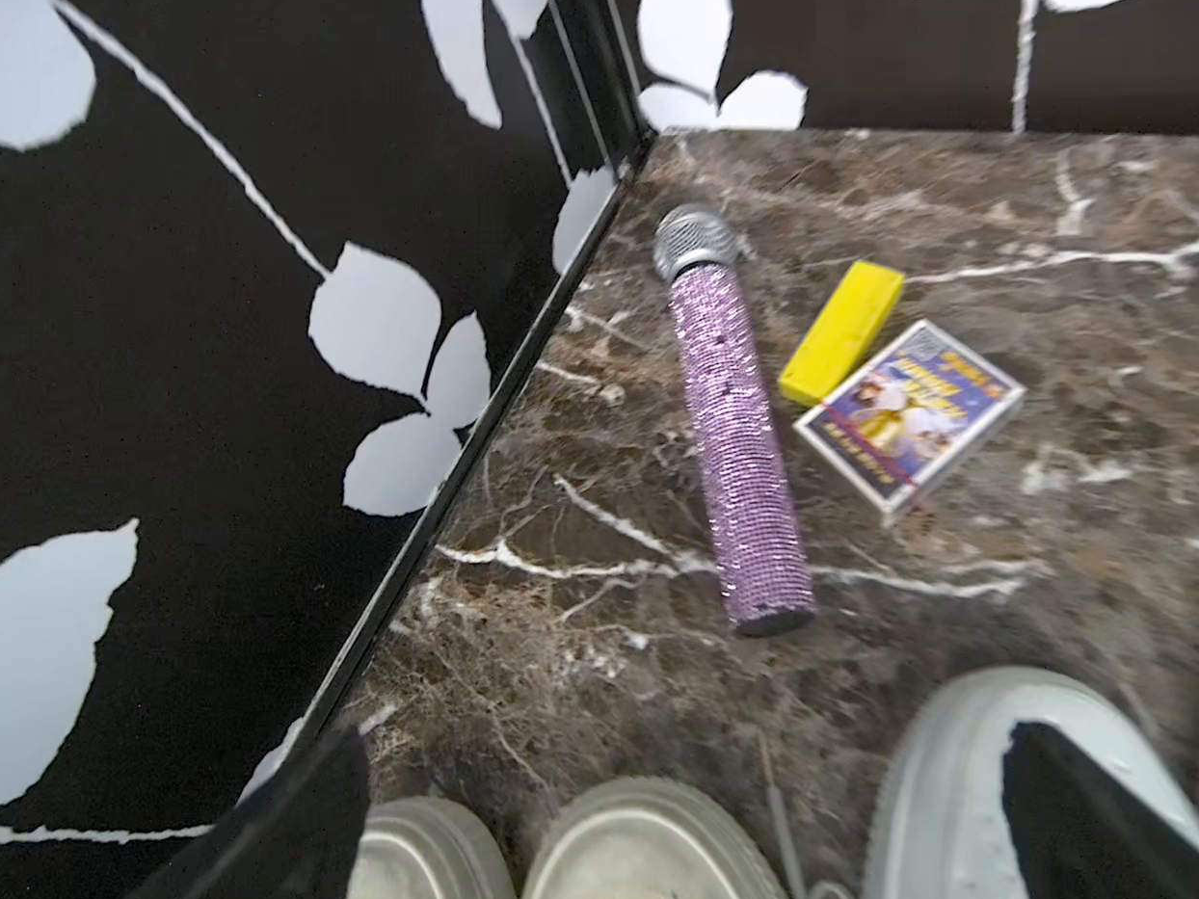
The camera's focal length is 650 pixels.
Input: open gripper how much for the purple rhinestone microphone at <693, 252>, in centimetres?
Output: 3.7
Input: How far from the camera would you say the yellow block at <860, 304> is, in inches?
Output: 14.0
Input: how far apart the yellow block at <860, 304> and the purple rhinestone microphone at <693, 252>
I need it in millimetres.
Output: 96
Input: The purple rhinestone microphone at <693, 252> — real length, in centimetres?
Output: 22.7
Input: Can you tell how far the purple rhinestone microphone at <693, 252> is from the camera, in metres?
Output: 0.367
